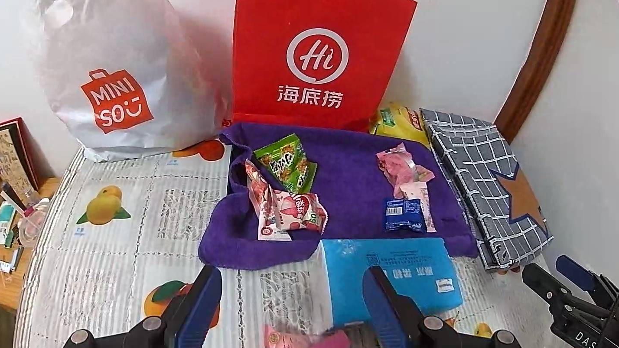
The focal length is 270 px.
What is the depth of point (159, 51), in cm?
24.5
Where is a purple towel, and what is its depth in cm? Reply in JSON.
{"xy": [348, 179], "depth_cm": 39.2}
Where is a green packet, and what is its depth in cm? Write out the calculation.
Pixel: (285, 161)
Edge pixels: (273, 177), (306, 154)
Size in the image = √((306 - 273)² + (177 - 154)²) = 40 px
True size ≈ 5.3 cm
Distance = focal length · true size / size in the image = 270 · 5.3 / 40 = 35.8 cm
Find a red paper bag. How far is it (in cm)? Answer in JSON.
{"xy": [318, 53], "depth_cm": 31.6}
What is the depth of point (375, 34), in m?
0.290
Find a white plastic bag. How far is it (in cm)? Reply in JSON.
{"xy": [109, 62], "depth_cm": 22.4}
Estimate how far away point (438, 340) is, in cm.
6.4
